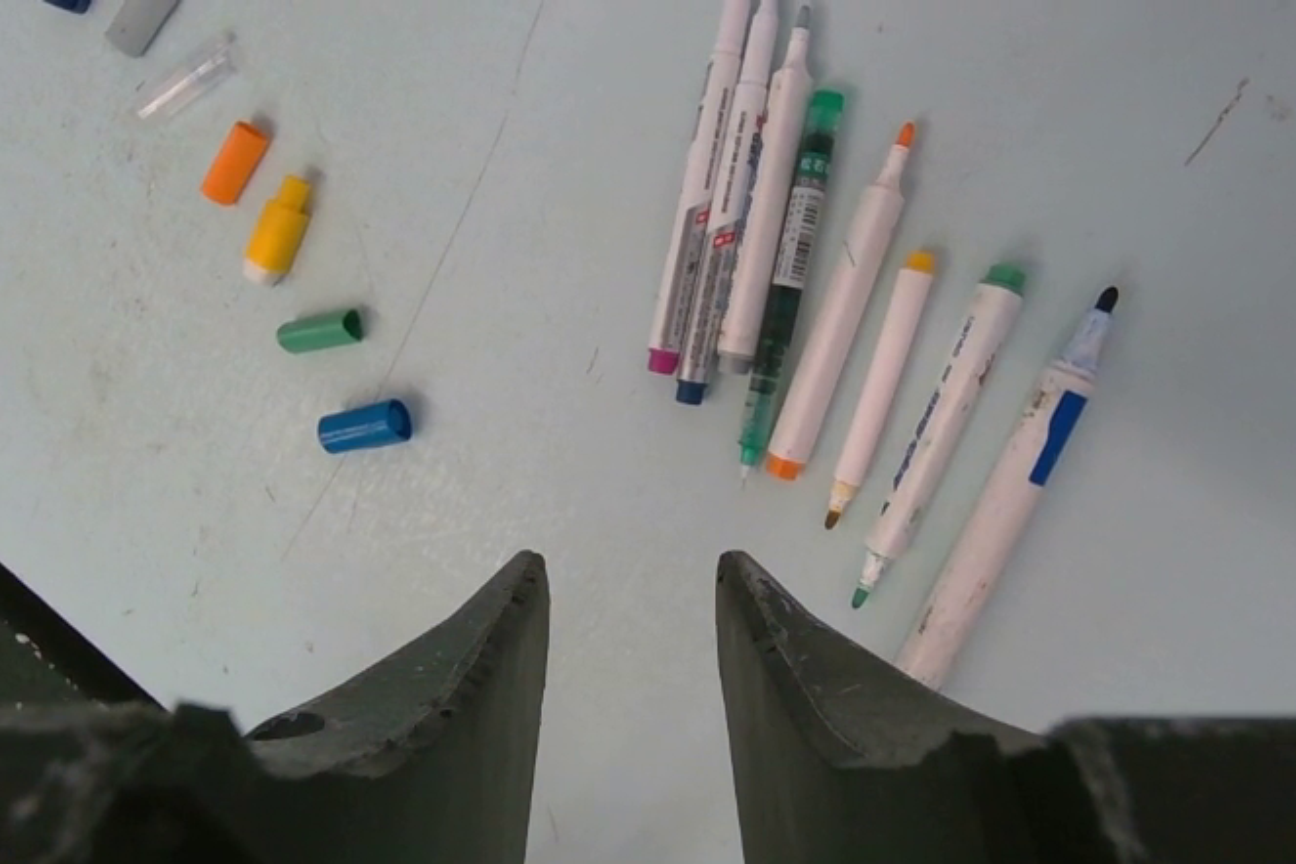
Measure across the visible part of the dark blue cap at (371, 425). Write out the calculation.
Real size: about 3.4 cm
Edges: (320, 436), (410, 418)
Size in the image = sqrt((410 - 320)^2 + (436 - 418)^2) = 92 px
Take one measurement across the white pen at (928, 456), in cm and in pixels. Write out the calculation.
Real size: about 10.8 cm
Edges: (870, 593), (1011, 266)
Size in the image = sqrt((1011 - 870)^2 + (593 - 266)^2) = 356 px
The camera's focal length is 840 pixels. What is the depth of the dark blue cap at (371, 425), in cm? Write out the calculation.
Distance from the camera = focal length * real size / size in the image = 840 * 3.4 / 92 = 31.0 cm
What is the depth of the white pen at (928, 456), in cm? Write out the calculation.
Distance from the camera = focal length * real size / size in the image = 840 * 10.8 / 356 = 25.5 cm
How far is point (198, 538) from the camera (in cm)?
34.6
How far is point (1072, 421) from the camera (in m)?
0.239
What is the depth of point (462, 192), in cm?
29.6
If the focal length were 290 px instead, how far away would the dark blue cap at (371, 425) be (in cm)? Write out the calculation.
Distance from the camera = focal length * real size / size in the image = 290 * 3.4 / 92 = 10.7 cm
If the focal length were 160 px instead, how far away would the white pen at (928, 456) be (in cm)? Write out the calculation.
Distance from the camera = focal length * real size / size in the image = 160 * 10.8 / 356 = 4.9 cm
